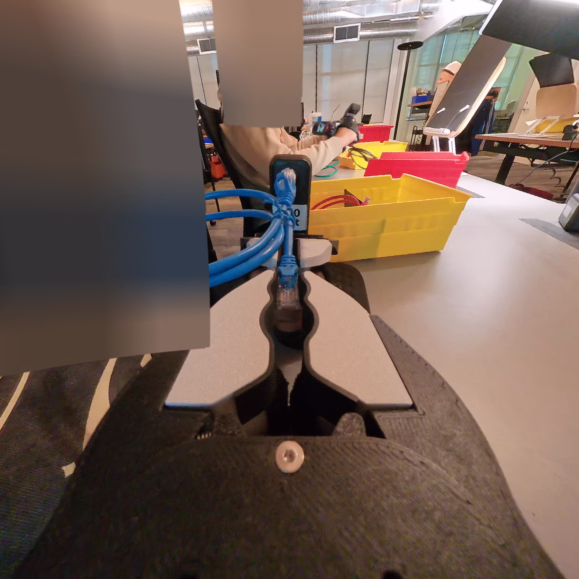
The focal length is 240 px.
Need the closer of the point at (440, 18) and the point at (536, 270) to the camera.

The point at (536, 270).

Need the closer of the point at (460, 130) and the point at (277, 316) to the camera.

The point at (277, 316).

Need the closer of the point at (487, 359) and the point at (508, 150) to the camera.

The point at (487, 359).

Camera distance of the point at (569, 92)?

180.7cm.

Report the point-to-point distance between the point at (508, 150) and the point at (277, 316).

310.6cm.

